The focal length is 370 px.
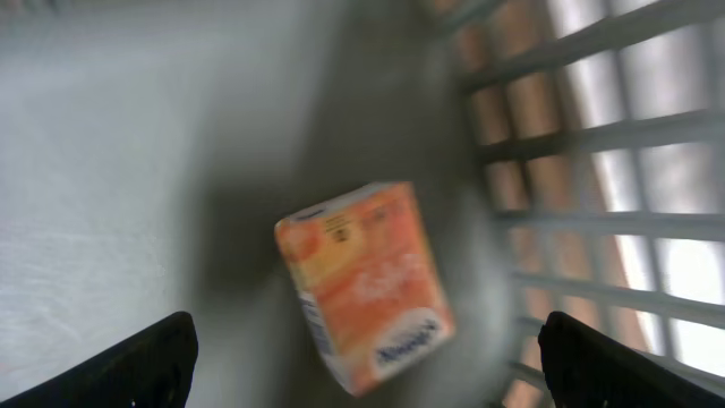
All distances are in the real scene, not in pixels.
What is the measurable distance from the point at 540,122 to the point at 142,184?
0.531ft

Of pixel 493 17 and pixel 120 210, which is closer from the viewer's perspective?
pixel 120 210

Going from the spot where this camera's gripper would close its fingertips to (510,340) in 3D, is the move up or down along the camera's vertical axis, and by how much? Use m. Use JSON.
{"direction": "down", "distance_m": 0.042}

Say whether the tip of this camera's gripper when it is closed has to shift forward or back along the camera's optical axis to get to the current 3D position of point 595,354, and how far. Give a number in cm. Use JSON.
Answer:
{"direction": "back", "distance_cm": 2.4}

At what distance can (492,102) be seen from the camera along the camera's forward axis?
174 millimetres

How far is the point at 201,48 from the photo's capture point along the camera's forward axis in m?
0.14

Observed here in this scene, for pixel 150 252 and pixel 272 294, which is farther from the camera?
pixel 272 294

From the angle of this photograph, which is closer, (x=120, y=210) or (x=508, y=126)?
(x=120, y=210)

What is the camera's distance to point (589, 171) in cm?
15.4

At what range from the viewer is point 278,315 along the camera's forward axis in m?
0.15

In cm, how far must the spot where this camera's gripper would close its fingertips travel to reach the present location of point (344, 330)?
4.5

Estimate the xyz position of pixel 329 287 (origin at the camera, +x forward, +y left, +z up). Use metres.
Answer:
(0.135, 0.013, -0.030)

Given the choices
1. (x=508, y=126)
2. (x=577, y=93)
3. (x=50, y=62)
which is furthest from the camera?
(x=508, y=126)

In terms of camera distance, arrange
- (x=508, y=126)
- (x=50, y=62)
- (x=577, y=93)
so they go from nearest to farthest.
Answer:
(x=50, y=62)
(x=577, y=93)
(x=508, y=126)

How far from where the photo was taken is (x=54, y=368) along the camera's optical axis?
12.1cm

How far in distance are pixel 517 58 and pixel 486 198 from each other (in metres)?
0.07

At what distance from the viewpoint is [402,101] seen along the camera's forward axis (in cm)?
17.6

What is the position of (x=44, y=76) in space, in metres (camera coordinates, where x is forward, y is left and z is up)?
(0.116, 0.102, 0.041)

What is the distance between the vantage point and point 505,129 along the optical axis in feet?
0.57

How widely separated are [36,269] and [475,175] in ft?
0.61

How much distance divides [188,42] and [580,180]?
16.7 centimetres

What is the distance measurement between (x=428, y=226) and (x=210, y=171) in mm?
104

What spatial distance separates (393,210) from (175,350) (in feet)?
0.29

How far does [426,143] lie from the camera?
182 millimetres

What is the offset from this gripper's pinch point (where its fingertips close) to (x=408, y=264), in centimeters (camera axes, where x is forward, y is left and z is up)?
(5.2, -1.8, 1.0)

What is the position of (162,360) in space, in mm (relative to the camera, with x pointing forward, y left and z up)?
(83, 46, -35)

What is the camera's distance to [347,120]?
164 millimetres
